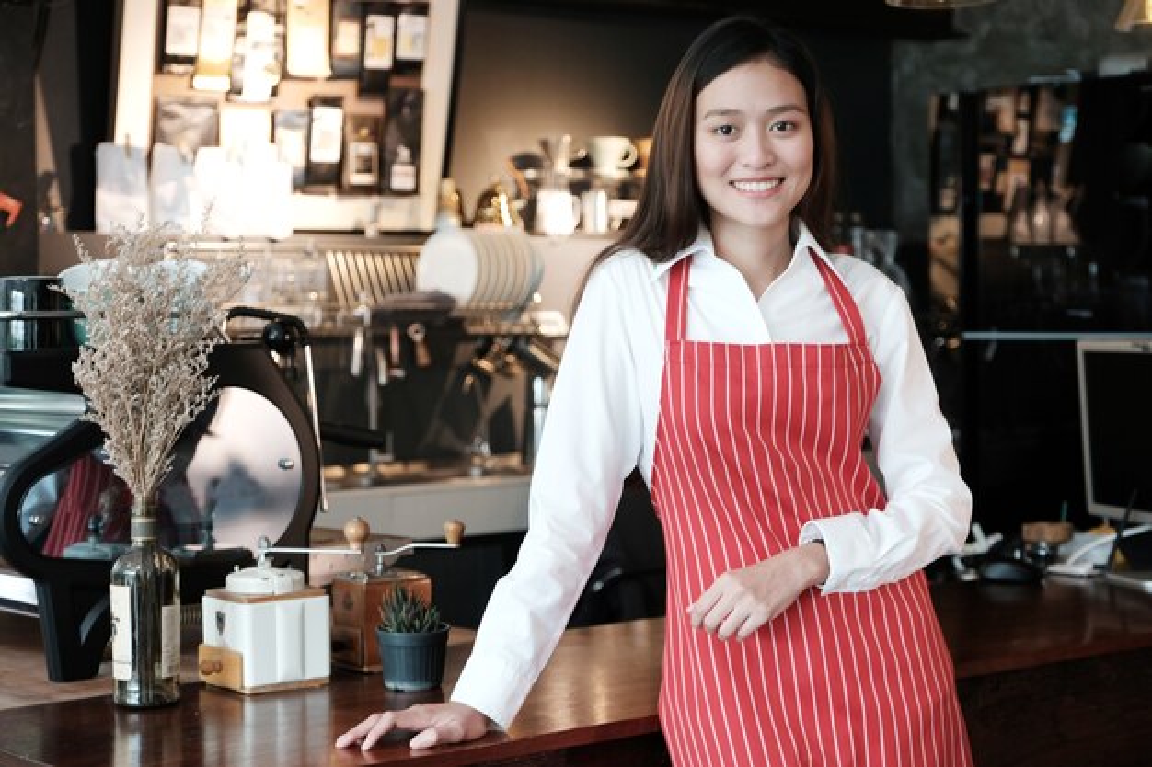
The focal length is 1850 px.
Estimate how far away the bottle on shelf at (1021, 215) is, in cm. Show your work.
Endpoints: (1018, 176), (1020, 245)
Real size: about 24.8 cm
Size in pixels = sqrt((1020 - 1018)^2 + (245 - 176)^2) = 69 px
Distance = focal length * real size / size in pixels = 1850 * 24.8 / 69 = 664.9 cm
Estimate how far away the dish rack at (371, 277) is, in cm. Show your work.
Endpoints: (328, 278), (415, 275)
Real size: about 27.5 cm
Size in pixels = sqrt((415 - 328)^2 + (278 - 275)^2) = 87 px
Distance = focal length * real size / size in pixels = 1850 * 27.5 / 87 = 584.8 cm
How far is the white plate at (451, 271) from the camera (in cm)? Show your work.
Endpoints: (457, 228), (458, 305)
Real size: about 24.0 cm
Size in pixels = sqrt((458 - 457)^2 + (305 - 228)^2) = 77 px
Distance = focal length * real size / size in pixels = 1850 * 24.0 / 77 = 576.6 cm
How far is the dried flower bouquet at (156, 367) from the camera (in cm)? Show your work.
Endpoints: (210, 260), (139, 508)
Real size: about 31.7 cm
Size in pixels = sqrt((210 - 139)^2 + (508 - 260)^2) = 258 px
Distance = focal length * real size / size in pixels = 1850 * 31.7 / 258 = 227.3 cm
